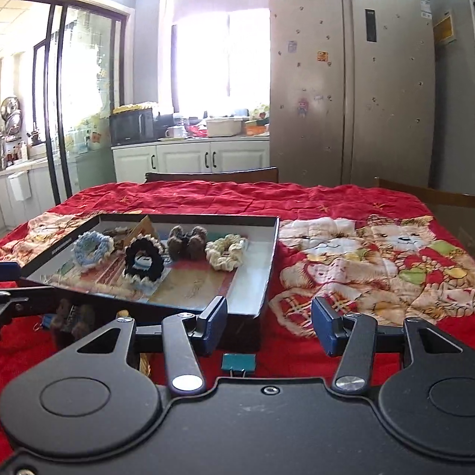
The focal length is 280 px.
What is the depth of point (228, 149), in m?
1.86
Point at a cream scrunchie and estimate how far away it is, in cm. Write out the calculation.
Position in the image: (225, 252)
Edge pixels: (205, 250), (242, 254)
Apparent size = sqrt((242 - 205)^2 + (254 - 250)^2) = 37 px
Physical size: about 4.7 cm
Distance = focal length * physical size / apparent size = 280 * 4.7 / 37 = 35.6 cm
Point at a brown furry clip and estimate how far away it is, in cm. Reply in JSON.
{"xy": [188, 242], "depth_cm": 35.6}
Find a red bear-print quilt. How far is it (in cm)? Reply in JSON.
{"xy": [365, 261], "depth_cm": 35.6}
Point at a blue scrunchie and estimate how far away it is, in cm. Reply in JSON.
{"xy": [93, 248], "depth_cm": 34.7}
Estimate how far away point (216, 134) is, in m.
1.93
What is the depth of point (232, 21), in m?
1.84
